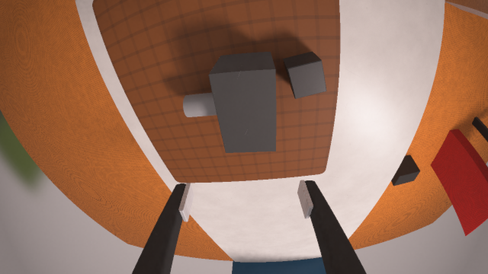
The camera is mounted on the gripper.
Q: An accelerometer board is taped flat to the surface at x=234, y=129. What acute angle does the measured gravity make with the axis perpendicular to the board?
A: 0°
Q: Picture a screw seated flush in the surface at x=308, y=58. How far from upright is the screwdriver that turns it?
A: 90°
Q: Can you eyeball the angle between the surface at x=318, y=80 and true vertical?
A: 90°
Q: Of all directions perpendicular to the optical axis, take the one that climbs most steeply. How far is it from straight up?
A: 50°
